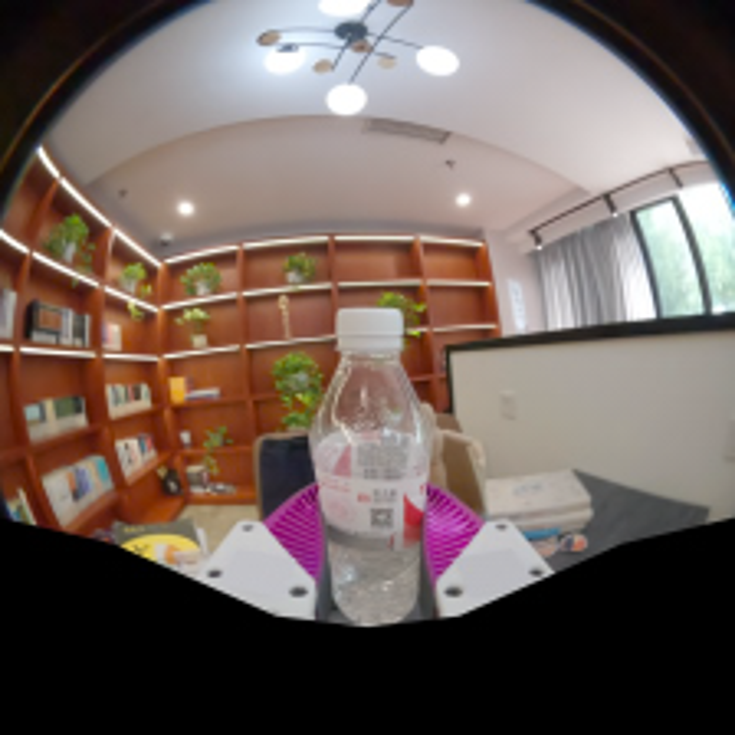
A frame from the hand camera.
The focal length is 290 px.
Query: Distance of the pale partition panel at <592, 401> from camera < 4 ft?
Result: Yep
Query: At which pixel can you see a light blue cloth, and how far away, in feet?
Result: Not in the image
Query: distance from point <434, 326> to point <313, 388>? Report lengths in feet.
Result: Approximately 4.1 ft
